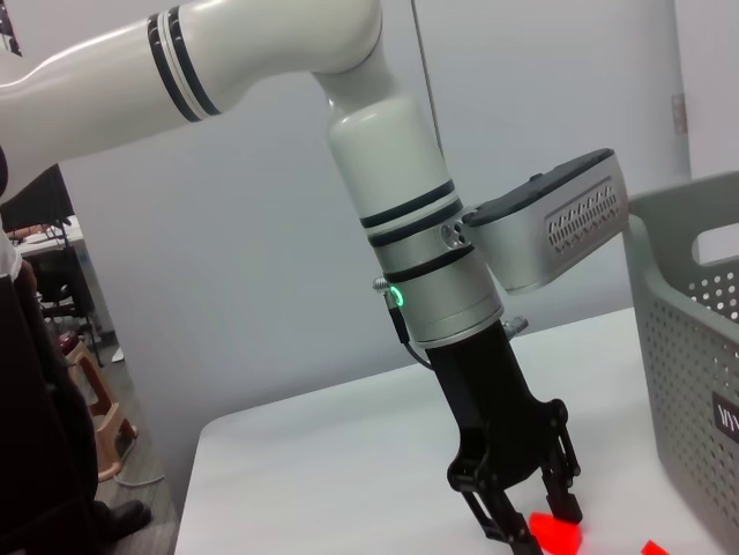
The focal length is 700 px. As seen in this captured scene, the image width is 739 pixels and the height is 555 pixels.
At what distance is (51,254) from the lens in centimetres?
380.1

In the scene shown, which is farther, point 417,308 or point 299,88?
point 299,88

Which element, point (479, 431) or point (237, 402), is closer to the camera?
point (479, 431)

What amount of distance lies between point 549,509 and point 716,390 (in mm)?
167

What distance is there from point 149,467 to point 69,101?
198.6 centimetres

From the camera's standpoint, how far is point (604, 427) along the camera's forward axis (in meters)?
0.577

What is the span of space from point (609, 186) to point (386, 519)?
28.9cm

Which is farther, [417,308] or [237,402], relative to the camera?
[237,402]

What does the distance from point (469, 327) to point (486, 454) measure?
0.247 ft

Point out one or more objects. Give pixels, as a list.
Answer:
- stool (98, 422)

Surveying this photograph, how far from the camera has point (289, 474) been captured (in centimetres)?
62.0

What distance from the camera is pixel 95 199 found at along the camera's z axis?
74.0 cm

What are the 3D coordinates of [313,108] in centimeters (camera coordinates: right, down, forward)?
(-6.7, -18.5, 75.0)

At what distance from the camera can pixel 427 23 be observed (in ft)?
2.442

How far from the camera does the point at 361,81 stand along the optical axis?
39.3 centimetres

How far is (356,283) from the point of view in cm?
79.9

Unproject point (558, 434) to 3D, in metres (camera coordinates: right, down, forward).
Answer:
(0.114, 0.096, 0.441)

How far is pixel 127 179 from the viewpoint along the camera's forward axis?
2.424 ft
